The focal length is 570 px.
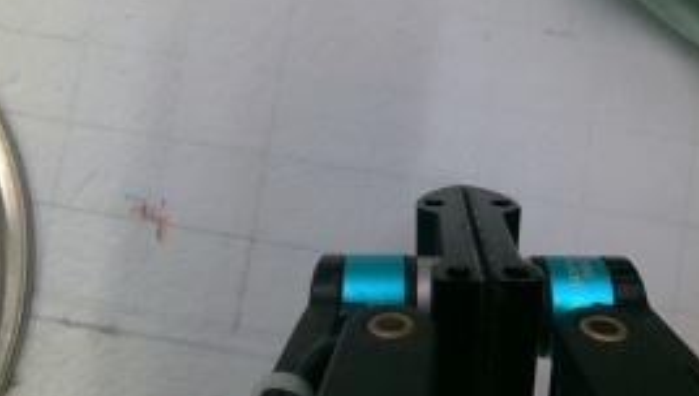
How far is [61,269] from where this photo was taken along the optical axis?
13.8 cm

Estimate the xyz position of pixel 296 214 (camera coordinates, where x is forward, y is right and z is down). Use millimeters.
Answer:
(132, -12, 4)

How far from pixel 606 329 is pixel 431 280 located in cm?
2.3

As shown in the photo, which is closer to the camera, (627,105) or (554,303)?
(554,303)

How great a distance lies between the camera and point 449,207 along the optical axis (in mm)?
94

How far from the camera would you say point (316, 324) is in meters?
0.076

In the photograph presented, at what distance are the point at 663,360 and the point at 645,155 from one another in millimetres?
76

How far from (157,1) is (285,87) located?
3.7 cm

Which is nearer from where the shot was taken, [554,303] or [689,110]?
[554,303]

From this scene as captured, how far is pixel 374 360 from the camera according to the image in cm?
6.4

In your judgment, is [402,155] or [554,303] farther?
[402,155]

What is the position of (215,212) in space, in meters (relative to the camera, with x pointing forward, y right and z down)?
(0.134, -0.031, 0.003)

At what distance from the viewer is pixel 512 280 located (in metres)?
0.072

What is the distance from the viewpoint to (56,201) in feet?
0.457

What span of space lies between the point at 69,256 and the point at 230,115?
5.0 centimetres

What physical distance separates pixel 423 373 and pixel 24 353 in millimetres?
114

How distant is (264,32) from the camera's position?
0.447 feet

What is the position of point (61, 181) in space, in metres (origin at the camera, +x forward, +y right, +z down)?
(0.140, -0.067, -0.004)

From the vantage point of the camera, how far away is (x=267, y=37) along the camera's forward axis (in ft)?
0.447

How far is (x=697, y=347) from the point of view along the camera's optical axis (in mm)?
119

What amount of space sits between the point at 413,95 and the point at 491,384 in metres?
0.074
